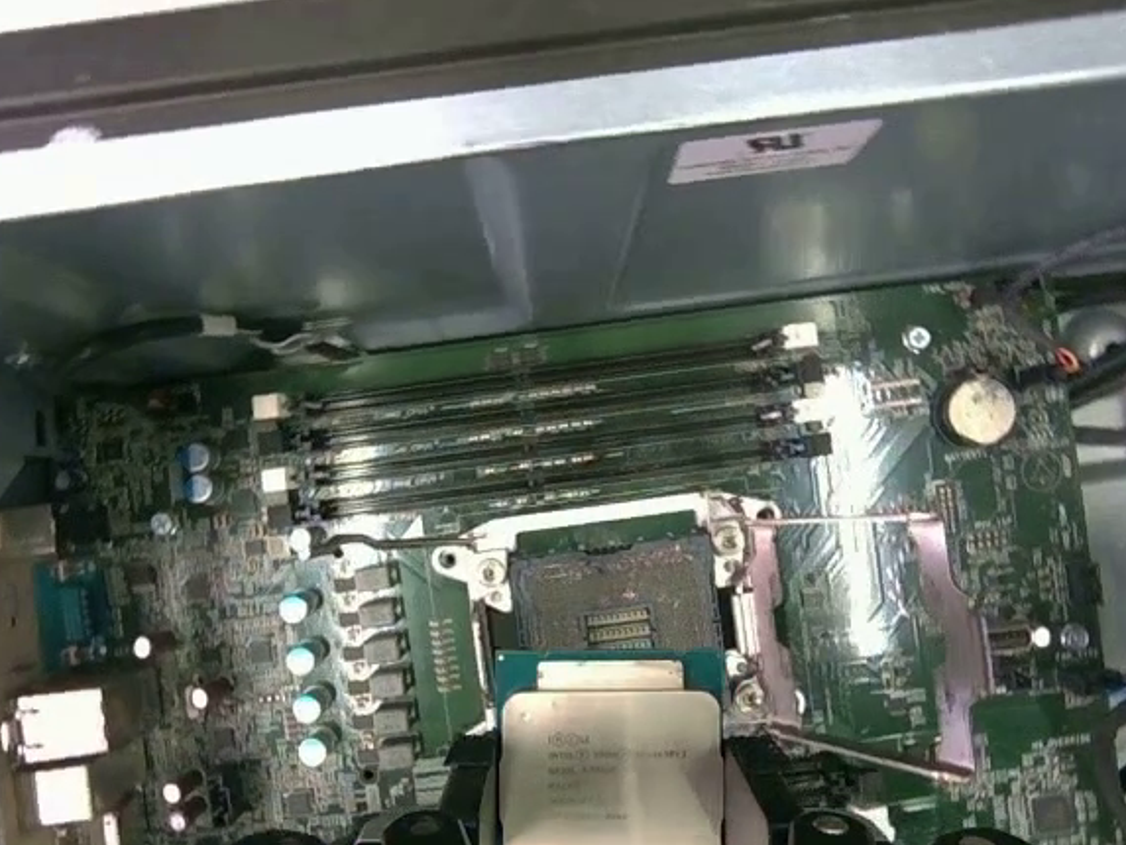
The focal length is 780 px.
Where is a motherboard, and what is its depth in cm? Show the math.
Location: (818, 492)
Opposite edges: (45, 669), (1094, 574)
Apparent size = √((1094 - 45)² + (669 - 574)²) = 1053 px
True size ≈ 30.8 cm
Depth = focal length × true size / apparent size = 780 × 30.8 / 1053 = 22.8 cm
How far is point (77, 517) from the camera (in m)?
0.230
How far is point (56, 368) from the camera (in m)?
0.185
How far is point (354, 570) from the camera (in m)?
0.227
